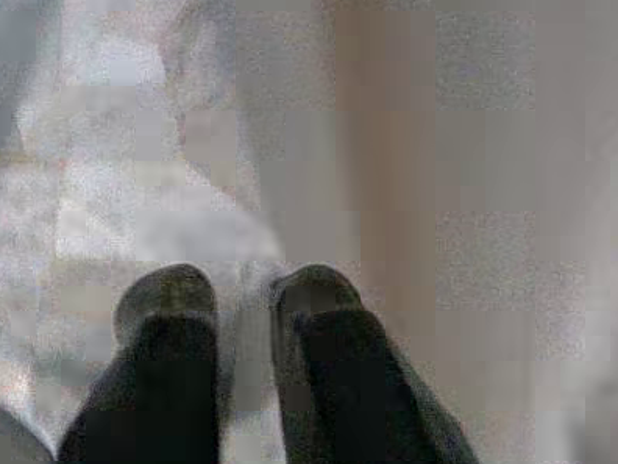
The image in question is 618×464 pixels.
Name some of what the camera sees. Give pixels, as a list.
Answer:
- pale cloth (439, 146)

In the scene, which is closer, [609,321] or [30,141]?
[609,321]

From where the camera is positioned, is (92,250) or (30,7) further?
(30,7)

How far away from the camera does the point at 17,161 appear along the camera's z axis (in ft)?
2.842

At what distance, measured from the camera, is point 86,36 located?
0.938m

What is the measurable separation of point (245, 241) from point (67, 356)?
10.09 inches

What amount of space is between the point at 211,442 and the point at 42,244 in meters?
0.810

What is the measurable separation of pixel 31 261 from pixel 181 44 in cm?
36.5

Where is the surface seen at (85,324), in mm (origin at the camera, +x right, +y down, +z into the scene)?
(-273, 112, 743)

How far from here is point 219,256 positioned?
74.7 centimetres

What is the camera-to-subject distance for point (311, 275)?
9.8 cm

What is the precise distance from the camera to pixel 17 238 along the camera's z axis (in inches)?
32.06

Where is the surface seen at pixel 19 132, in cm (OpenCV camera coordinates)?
(-41.8, -14.5, 88.8)

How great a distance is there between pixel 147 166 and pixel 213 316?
2.536 feet

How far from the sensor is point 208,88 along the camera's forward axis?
2.798 feet

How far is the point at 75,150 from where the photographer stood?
2.809ft

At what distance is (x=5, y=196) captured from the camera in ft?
2.777
